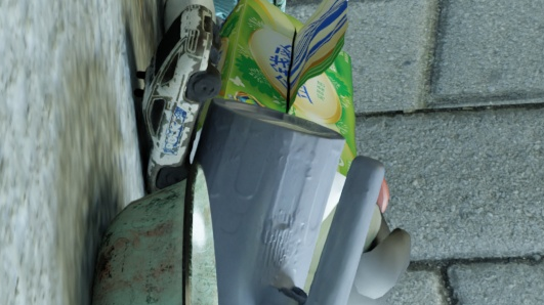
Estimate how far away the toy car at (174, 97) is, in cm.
49.4
